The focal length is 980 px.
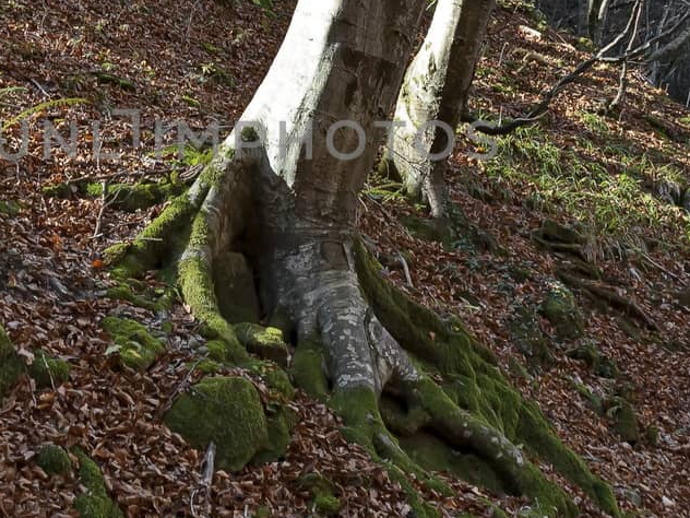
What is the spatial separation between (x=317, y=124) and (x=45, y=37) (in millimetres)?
4376

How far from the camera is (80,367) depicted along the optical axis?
4.93 m

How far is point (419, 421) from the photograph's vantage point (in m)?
6.01

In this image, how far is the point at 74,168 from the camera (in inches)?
264

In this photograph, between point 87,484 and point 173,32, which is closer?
point 87,484

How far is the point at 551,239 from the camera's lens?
10332mm

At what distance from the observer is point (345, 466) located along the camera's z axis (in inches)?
203

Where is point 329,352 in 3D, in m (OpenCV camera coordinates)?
(-0.11, 0.52, 5.79)

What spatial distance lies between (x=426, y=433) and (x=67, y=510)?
2.56 metres

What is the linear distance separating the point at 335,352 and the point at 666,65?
63.6 feet

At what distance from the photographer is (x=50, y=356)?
486 centimetres

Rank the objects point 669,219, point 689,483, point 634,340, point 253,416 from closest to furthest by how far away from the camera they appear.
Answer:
point 253,416
point 689,483
point 634,340
point 669,219

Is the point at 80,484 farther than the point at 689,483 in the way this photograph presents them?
No

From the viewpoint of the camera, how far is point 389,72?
19.4ft

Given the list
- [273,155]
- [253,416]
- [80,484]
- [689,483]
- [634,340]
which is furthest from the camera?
[634,340]

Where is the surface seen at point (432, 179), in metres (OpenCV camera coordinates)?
(0.79, -0.75, 9.14)

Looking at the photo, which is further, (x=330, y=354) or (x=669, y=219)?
(x=669, y=219)

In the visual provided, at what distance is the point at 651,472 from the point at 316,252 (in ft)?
11.1

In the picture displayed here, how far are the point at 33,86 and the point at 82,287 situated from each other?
2.94 meters

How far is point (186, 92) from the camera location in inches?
362

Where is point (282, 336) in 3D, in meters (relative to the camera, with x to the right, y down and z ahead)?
(-0.37, 0.43, 5.73)

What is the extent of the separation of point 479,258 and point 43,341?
5.08 meters

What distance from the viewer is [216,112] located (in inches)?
355
